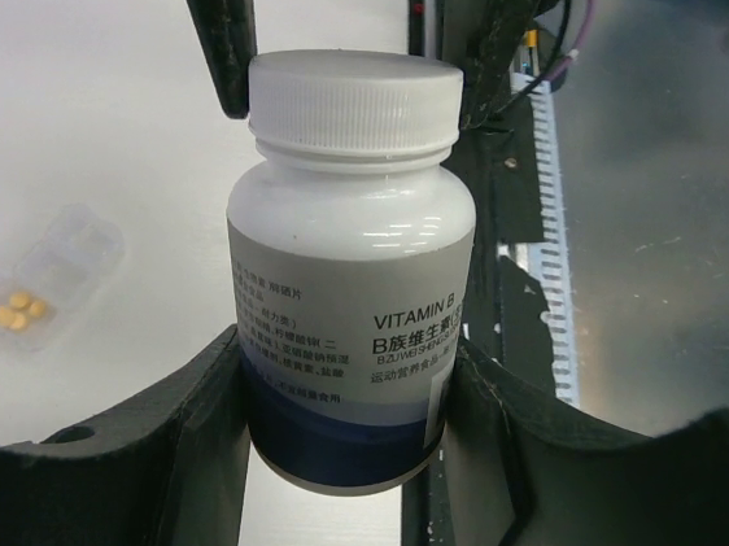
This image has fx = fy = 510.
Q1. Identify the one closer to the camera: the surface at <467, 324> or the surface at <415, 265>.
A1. The surface at <415, 265> is closer to the camera.

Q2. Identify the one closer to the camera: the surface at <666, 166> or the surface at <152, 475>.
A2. The surface at <152, 475> is closer to the camera.

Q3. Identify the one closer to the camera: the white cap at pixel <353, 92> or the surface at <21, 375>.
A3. The white cap at pixel <353, 92> is closer to the camera.

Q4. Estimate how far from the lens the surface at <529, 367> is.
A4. Approximately 38.9 centimeters.

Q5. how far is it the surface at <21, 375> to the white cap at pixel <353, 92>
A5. I get 30.9 centimeters.

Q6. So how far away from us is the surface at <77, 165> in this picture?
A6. About 34.1 centimeters.

